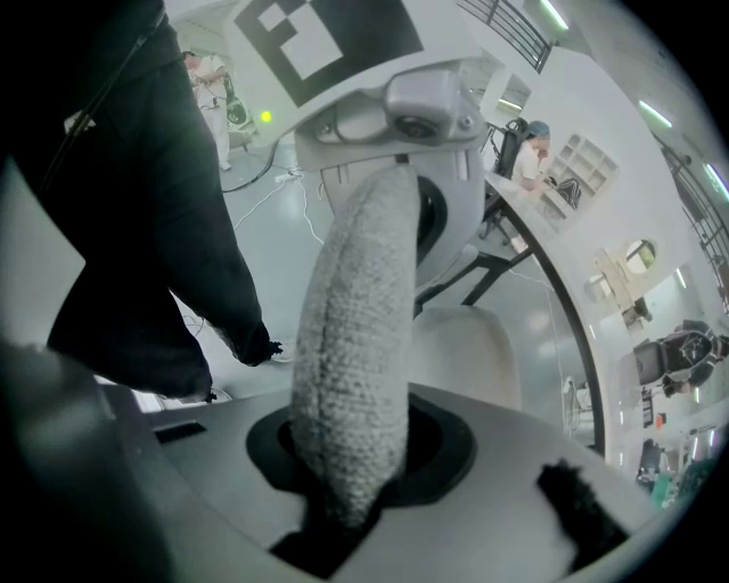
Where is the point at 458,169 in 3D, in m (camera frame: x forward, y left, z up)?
(0.084, -0.056, 0.075)

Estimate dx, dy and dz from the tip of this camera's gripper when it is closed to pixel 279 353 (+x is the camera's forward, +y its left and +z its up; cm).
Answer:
(60.3, 39.3, -23.2)

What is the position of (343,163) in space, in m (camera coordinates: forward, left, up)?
(0.100, 0.016, 0.088)

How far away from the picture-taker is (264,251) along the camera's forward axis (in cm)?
101.6

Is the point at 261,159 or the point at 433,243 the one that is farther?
the point at 261,159

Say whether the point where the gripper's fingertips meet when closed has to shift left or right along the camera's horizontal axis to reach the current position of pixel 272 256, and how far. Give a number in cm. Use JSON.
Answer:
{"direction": "left", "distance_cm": 59.6}

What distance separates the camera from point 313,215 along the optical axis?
4.054 feet

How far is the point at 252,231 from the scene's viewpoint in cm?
107.3

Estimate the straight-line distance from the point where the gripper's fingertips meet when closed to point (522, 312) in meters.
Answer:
1.741

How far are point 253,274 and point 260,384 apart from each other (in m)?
0.624

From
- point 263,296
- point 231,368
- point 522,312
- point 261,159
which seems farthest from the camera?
point 261,159

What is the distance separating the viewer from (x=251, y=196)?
1263 mm

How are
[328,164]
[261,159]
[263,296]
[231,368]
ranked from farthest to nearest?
[261,159] → [263,296] → [231,368] → [328,164]

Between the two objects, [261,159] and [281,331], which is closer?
[281,331]

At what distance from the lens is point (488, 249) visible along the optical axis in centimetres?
148.5

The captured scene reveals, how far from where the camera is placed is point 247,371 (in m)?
0.692

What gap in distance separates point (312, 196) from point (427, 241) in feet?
5.146

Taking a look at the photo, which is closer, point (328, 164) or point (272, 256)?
point (328, 164)

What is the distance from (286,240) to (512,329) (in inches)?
70.70

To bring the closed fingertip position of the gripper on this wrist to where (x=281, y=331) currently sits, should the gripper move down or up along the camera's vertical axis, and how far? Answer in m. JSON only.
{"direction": "down", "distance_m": 0.153}

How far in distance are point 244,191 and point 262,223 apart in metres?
0.610

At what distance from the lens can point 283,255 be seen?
3.353 ft

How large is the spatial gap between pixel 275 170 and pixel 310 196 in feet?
2.456

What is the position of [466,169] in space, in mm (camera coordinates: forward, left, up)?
(83, -61, 75)

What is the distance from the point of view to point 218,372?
65.2cm

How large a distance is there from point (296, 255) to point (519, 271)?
6.856 ft

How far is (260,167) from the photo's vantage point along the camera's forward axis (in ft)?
5.047
